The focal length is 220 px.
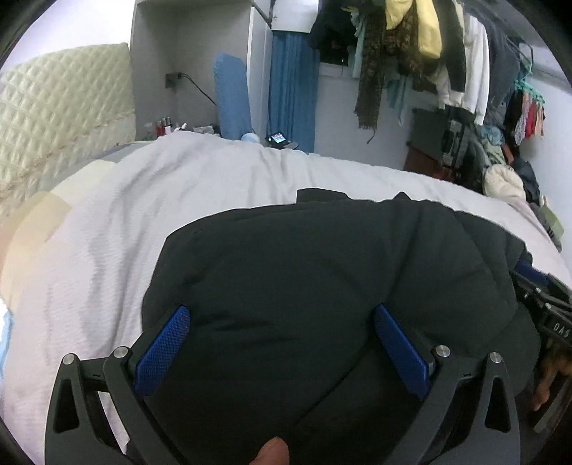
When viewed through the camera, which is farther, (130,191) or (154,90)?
(154,90)

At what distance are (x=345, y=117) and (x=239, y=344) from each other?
208.8cm

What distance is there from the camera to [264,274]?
0.122m

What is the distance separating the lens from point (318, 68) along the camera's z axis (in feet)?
4.596

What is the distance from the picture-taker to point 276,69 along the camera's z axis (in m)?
1.404

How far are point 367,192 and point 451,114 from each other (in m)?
1.506

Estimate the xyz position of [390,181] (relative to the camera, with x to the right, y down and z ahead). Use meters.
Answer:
(0.302, -0.164, 0.543)

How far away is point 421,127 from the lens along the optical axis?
1.517m

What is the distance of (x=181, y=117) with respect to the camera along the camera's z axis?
1.043 m

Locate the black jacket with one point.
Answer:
(322, 286)

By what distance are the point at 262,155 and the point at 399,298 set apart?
573 millimetres

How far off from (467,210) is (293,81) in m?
1.631

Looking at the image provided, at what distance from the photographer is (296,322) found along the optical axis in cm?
10.8

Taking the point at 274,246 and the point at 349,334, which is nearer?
the point at 349,334

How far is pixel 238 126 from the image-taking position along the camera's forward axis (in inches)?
33.54

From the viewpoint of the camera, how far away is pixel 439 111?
4.012 feet

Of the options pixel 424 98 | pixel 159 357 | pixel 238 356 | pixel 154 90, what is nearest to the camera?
pixel 159 357

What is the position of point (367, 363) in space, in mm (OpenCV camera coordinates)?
(44, 62, 94)

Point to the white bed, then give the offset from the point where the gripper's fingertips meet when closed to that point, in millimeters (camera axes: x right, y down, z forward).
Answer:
[179,186], offset (-207, -144, 276)
